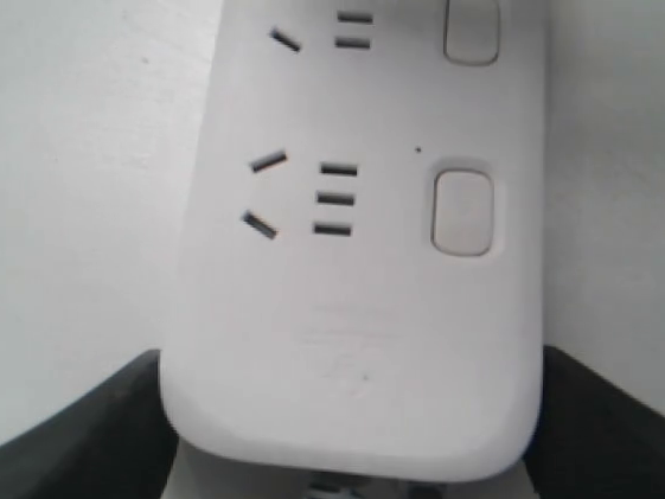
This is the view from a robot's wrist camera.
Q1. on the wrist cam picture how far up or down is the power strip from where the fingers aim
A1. Up: 30mm.

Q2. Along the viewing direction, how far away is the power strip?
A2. 110mm.

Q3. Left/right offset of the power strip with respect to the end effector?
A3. Left: 1mm.

